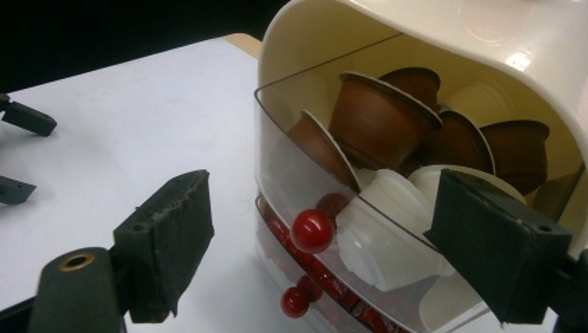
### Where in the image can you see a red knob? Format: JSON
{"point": [312, 231]}

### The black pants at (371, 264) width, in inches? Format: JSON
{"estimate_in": null}

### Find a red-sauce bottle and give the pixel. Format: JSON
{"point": null}

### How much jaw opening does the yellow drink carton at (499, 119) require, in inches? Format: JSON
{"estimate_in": null}

